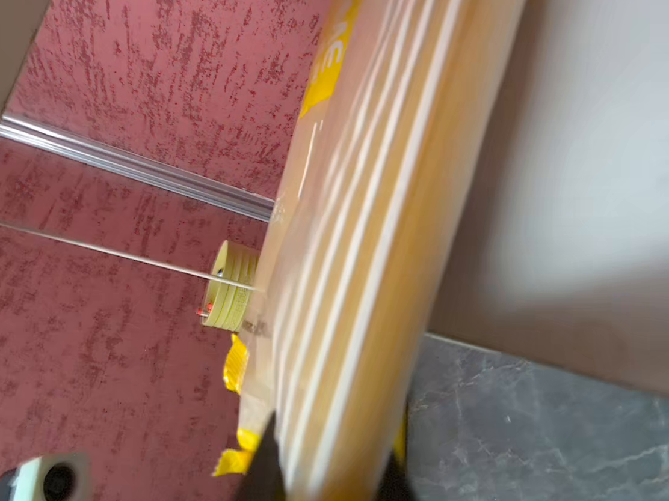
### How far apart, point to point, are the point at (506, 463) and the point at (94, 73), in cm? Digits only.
66.0

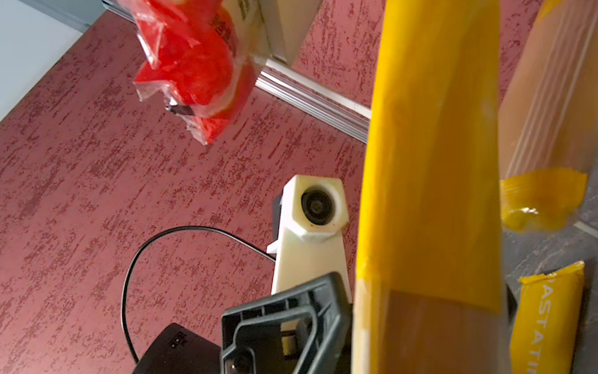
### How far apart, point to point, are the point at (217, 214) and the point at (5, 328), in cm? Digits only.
38.8

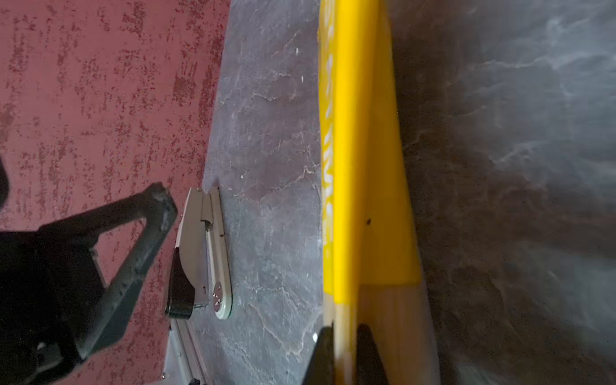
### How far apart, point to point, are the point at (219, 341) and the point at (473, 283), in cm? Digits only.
30.8

